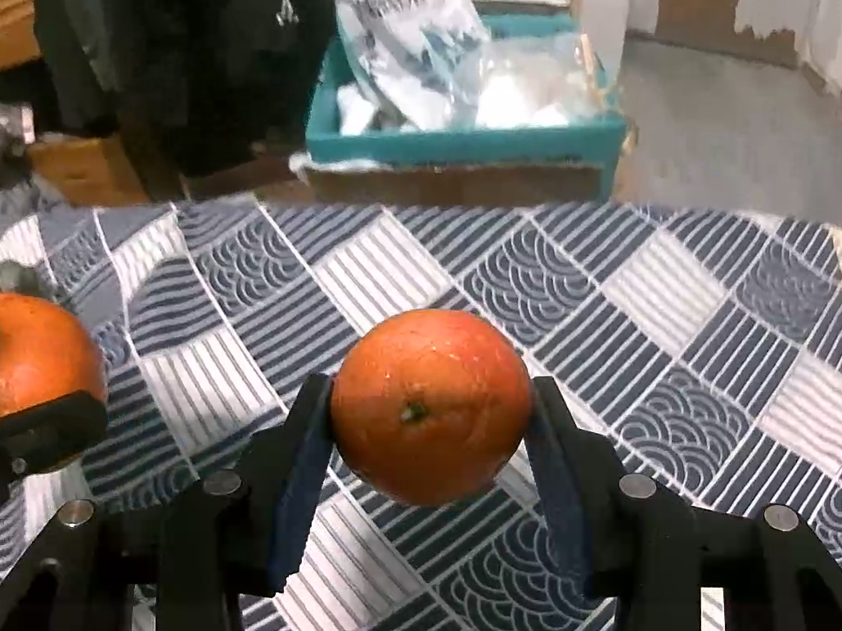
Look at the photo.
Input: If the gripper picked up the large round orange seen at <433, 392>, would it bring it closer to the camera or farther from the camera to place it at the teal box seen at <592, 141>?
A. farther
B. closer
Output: A
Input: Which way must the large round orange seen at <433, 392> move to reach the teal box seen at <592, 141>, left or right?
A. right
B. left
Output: A
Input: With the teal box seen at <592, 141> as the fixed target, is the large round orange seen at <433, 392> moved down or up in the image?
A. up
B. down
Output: A
